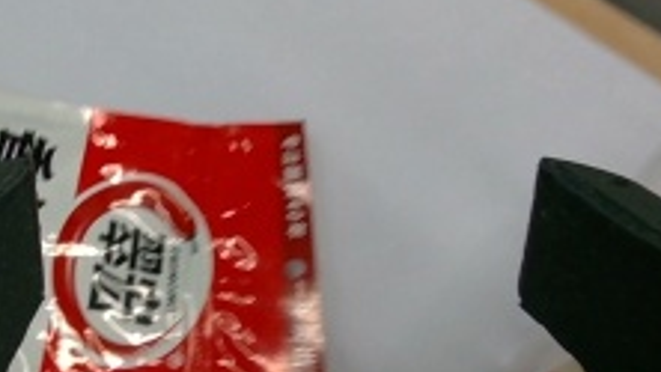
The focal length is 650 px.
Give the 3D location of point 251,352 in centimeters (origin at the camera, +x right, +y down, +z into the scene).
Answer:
(-3.0, 6.1, 24.0)

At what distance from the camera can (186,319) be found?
0.243 metres

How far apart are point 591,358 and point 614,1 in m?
1.776

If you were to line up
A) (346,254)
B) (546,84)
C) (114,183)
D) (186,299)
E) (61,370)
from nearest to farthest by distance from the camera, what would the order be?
(61,370) → (186,299) → (114,183) → (346,254) → (546,84)

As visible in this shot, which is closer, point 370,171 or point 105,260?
point 105,260

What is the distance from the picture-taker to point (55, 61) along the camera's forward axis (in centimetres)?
30.0

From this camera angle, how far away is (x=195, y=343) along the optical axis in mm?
238

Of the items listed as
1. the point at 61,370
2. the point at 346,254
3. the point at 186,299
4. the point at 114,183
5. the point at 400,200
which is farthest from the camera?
the point at 400,200

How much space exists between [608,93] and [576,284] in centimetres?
35.8

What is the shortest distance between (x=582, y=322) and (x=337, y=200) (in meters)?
0.215

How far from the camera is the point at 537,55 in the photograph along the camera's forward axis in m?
0.420

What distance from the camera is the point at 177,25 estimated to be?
340 mm

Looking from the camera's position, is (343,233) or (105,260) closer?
(105,260)

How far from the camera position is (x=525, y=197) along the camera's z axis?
346 mm

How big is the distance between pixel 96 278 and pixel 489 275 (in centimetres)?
17.5

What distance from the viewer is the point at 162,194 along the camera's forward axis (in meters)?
0.274

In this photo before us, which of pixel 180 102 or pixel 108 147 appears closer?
pixel 108 147

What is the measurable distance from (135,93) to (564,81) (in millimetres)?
258

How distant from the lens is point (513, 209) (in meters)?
0.338

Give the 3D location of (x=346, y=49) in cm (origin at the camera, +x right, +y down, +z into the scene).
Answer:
(0.8, -7.8, 37.0)

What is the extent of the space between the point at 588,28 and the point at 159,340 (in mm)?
392

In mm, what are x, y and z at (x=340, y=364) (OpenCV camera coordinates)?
(3, 70, 261)

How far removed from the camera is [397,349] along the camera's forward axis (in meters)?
0.273
